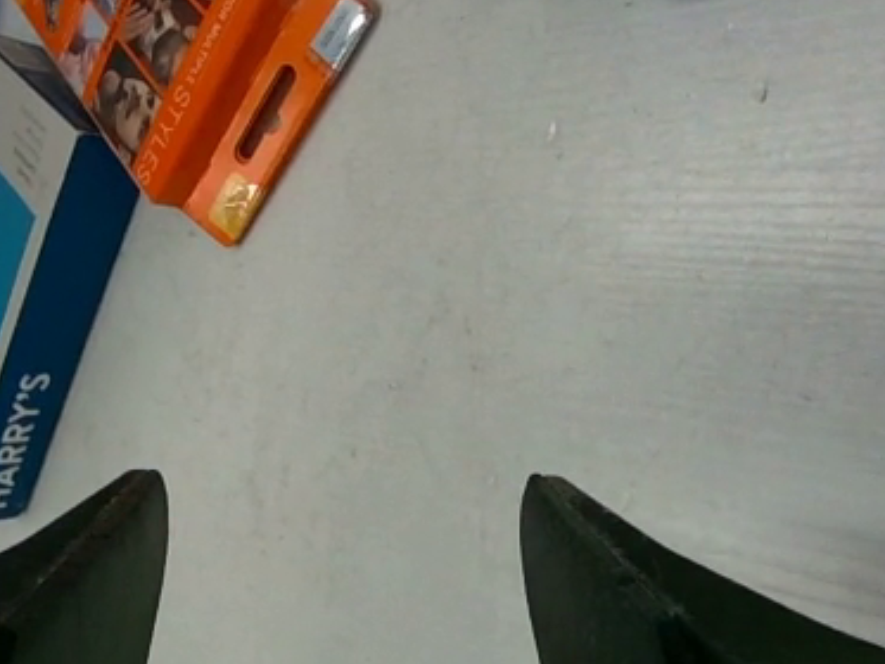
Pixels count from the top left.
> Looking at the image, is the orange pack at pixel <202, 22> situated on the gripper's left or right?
In this image, the orange pack at pixel <202, 22> sits on the gripper's left.
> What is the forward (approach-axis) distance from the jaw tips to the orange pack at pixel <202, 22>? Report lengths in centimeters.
For the fingertips to be even with the orange pack at pixel <202, 22>, the arm must advance 19.8 cm.
